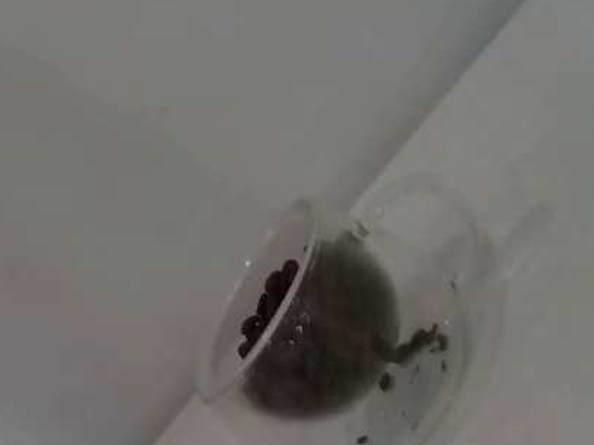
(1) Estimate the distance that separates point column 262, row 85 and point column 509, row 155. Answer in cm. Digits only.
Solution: 17.5
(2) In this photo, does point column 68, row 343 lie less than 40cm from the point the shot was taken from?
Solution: Nope.
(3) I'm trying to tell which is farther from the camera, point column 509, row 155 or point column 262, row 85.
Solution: point column 262, row 85
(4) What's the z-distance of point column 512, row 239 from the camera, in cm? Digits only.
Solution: 34.7
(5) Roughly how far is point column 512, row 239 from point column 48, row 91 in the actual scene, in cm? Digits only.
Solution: 28.7
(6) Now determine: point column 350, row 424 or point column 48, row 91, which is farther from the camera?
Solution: point column 48, row 91
